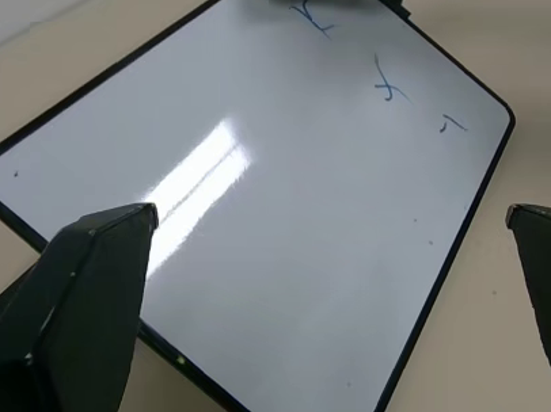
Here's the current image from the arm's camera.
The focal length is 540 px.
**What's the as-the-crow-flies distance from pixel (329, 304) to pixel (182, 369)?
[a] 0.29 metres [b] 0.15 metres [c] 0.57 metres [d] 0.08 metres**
[d]

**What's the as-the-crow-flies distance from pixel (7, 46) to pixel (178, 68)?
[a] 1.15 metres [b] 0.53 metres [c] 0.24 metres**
[b]

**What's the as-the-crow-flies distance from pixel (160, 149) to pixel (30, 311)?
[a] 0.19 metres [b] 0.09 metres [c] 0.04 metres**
[a]

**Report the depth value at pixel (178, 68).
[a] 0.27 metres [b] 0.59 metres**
[a]

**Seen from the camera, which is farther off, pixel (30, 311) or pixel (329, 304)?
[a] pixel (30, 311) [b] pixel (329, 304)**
[b]

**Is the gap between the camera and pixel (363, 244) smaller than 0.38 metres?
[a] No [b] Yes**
[b]

